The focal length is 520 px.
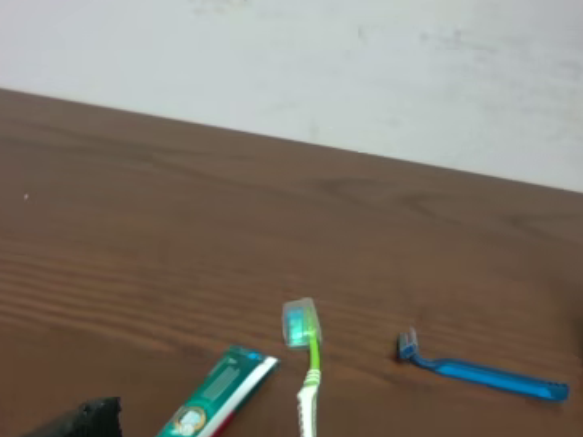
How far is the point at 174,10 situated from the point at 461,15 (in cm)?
29.9

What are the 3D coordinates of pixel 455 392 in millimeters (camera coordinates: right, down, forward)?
(103, 110, 313)

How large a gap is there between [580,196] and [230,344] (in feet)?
1.528

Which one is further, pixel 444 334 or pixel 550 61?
pixel 550 61

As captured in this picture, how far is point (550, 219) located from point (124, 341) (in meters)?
0.429

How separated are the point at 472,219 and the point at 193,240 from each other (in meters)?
0.271

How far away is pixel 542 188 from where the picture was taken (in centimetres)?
59.1

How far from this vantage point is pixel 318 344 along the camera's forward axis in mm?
336

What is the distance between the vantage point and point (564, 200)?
1.875 feet

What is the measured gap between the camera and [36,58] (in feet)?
2.057

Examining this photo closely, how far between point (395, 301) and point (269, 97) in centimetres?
31.0

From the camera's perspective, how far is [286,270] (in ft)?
1.338

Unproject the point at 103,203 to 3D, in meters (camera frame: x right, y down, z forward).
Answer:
(-0.156, -0.012, 0.465)

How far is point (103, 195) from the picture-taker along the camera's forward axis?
47.5 centimetres

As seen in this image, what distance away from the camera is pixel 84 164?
520 mm

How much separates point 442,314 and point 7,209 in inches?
13.78

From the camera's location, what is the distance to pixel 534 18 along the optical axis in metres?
0.509

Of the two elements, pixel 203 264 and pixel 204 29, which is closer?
pixel 203 264

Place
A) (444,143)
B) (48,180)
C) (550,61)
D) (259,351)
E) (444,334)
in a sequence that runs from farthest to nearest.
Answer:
(444,143) → (550,61) → (48,180) → (444,334) → (259,351)

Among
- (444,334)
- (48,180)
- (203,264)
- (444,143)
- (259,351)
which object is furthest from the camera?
(444,143)

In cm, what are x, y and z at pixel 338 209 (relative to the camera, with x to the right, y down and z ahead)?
(4.5, -0.8, 49.5)

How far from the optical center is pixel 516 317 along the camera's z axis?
0.383m

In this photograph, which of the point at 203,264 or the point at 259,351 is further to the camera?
the point at 203,264
